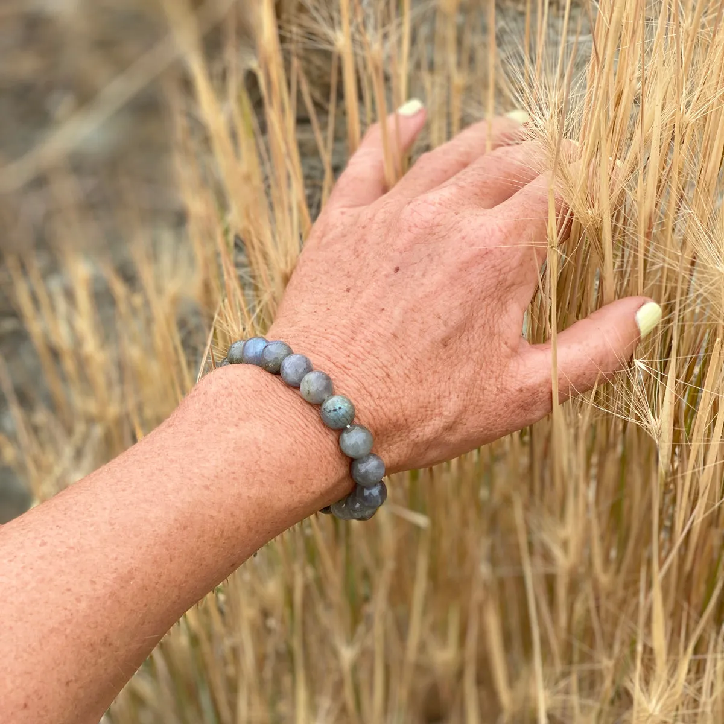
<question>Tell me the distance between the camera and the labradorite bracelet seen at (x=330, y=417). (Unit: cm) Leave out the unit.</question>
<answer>38.8</answer>
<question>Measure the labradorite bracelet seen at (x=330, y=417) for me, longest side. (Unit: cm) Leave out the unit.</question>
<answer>6.5</answer>
